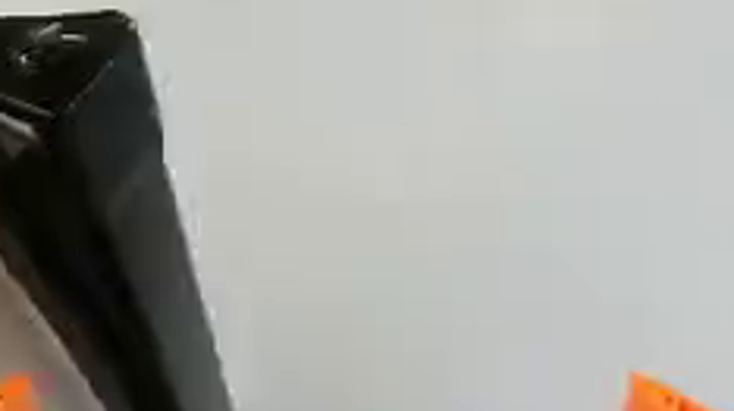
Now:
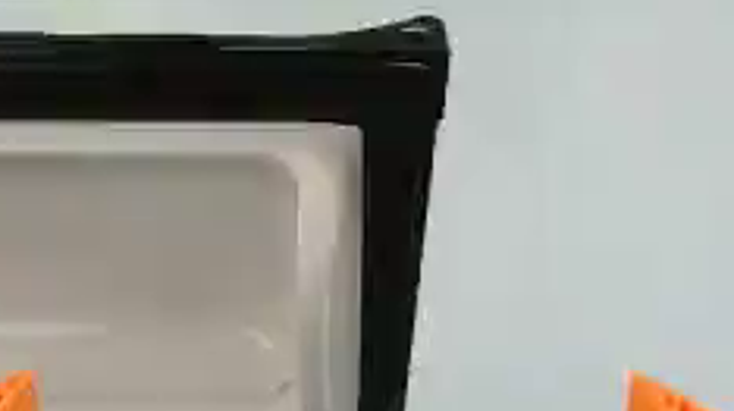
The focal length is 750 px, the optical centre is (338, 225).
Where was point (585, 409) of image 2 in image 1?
[516, 192]
